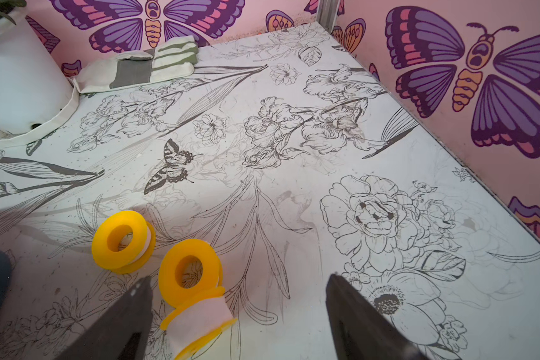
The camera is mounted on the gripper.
1. What is the separation between the fingertips and the upright yellow spool at (168, 287)? Answer in a sentence.
I'd put it at 13 centimetres.
2. What is the separation between the fingertips and the tipped yellow spool at (201, 323)? Answer in a sentence.
I'd put it at 9 centimetres.
